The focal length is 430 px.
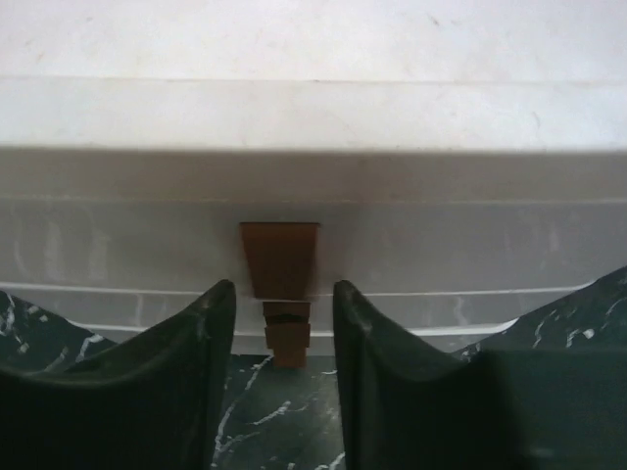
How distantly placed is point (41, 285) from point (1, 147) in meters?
0.090

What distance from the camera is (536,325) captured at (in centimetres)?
31.9

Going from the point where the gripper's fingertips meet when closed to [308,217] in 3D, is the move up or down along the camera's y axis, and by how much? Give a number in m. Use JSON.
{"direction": "up", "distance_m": 0.023}

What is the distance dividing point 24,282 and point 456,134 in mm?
156

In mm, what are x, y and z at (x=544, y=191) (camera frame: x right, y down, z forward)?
(53, -10, 98)

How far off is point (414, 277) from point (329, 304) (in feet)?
0.131

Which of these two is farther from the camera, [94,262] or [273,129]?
[94,262]

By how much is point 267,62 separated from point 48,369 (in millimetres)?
293

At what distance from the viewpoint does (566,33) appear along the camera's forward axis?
10.8 cm

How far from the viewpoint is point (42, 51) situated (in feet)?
0.329

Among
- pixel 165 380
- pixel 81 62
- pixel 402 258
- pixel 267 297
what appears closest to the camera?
pixel 165 380

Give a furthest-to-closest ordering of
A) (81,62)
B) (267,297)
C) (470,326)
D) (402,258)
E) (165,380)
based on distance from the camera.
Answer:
(470,326)
(267,297)
(402,258)
(81,62)
(165,380)

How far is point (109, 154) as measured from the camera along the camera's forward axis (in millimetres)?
85

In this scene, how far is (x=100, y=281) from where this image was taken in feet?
0.495

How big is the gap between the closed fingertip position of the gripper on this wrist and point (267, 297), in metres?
0.008

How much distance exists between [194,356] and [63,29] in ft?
0.283

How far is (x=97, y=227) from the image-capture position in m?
0.114

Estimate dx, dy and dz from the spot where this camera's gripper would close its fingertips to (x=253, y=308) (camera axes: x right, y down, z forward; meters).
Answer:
(-0.014, 0.012, 0.027)

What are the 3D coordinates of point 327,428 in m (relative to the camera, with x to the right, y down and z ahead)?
(0.010, 0.131, 0.285)

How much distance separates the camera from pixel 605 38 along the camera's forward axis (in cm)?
10.8

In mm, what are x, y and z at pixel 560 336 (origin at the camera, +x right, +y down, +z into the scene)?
(184, 75, 316)

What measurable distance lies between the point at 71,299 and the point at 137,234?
7.8 cm

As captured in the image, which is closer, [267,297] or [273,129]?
[273,129]

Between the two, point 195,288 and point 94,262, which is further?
point 195,288

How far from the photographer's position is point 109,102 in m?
0.085

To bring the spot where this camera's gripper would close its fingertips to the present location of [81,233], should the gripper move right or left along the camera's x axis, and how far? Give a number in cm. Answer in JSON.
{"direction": "left", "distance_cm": 5.4}

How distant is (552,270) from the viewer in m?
0.146
